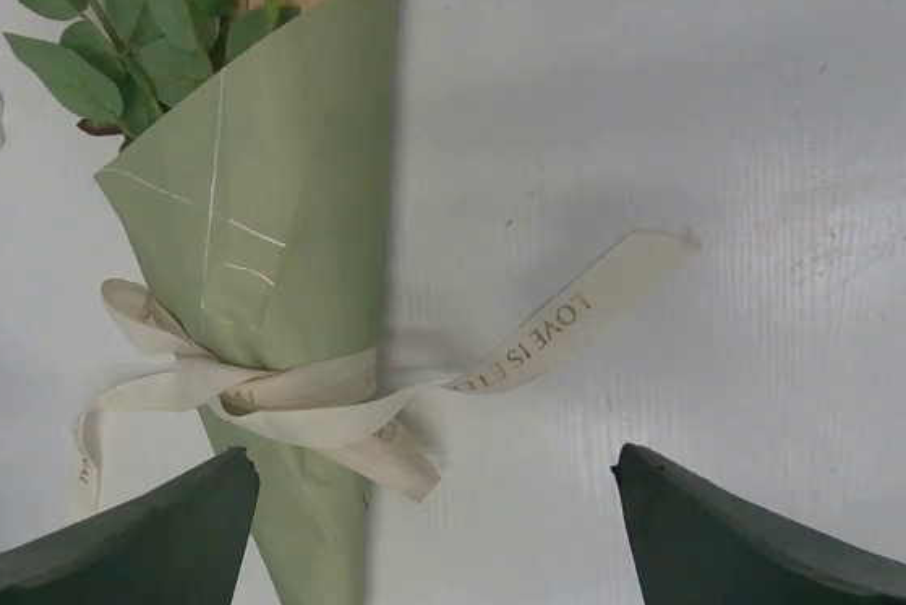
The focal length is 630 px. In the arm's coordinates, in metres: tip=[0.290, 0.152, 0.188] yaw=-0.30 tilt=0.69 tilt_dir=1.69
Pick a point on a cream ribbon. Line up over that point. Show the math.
Cream ribbon: at (316, 406)
Going straight down, the gripper lands at: (554, 331)
Offset right in the picture ≈ -0.102 m
Offset up in the picture ≈ -0.032 m
Picture right, in the arm's axes = (cos(yaw), sin(yaw)) = (cos(-0.30), sin(-0.30)) = (0.955, -0.296)
Picture up, in the arm's axes = (-sin(yaw), cos(yaw)) = (0.296, 0.955)
Move = offset right × picture right + offset up × picture up = -0.102 × (0.955, -0.296) + (-0.032) × (0.296, 0.955) = (-0.107, 0.000) m
Goal = tip + move = (0.290, 0.152) + (-0.107, 0.000) = (0.183, 0.152) m
Length of the move = √((-0.107)² + 0.000²) = 0.107 m
Lined up already (within 0.02 m)? 0.107 ≥ 0.02, so no
